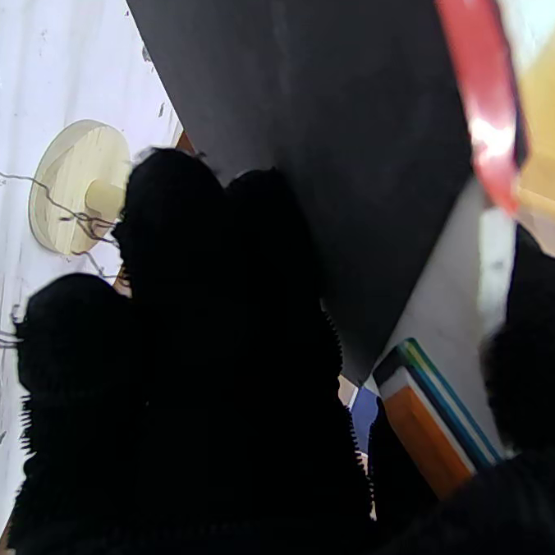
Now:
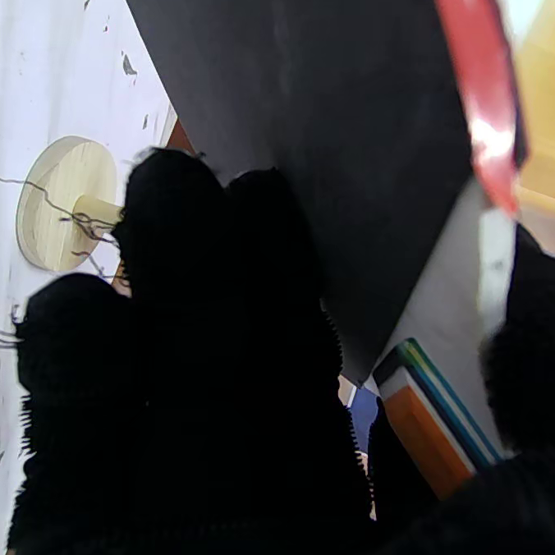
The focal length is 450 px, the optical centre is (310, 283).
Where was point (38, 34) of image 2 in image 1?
[59, 16]
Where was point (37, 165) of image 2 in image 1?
[51, 147]
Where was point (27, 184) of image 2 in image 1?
[41, 166]
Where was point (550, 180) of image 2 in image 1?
out of view
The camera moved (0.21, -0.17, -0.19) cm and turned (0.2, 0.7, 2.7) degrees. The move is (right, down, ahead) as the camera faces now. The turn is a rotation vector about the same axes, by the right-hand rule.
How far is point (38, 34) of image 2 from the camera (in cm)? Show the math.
Same point in image 1: (59, 16)
Lens distortion: small
With the camera's turn undone = (59, 16) rotated by (-0.2, -0.7, -2.7) degrees = (40, 29)
Parallax in y = 29 - 34 = -5 px, too small to triangulate
Estimated depth ≈ 22.7 cm
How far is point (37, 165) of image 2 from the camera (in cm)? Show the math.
Same point in image 1: (51, 147)
Lens distortion: small
With the camera's turn undone = (51, 147) rotated by (-0.2, -0.7, -2.7) degrees = (38, 160)
Parallax in y = 160 - 165 = -5 px, too small to triangulate
Estimated depth ≈ 25.7 cm
